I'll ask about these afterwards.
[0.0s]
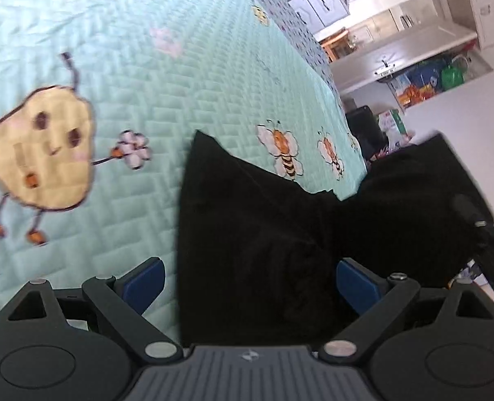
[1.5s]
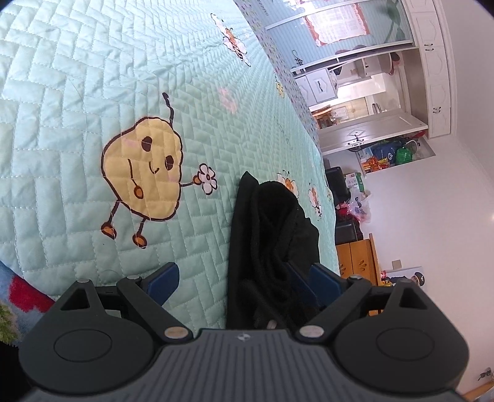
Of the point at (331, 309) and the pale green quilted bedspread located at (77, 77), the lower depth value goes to the point at (331, 309).
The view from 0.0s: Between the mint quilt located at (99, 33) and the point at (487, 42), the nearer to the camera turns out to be the mint quilt located at (99, 33).
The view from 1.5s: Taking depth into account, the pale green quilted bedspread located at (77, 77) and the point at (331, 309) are 19 cm apart.
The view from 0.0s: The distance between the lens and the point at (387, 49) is 260 cm.
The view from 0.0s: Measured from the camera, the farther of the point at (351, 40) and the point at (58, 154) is the point at (351, 40).
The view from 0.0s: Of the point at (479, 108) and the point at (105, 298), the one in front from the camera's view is the point at (105, 298).
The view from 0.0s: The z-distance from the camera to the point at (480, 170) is 169 cm.
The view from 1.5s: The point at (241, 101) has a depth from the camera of 36 cm.
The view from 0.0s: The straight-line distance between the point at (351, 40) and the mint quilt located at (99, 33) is 359 cm.
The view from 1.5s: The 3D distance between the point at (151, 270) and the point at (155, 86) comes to 16 cm.
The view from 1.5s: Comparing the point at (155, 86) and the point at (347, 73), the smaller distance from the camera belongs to the point at (155, 86).
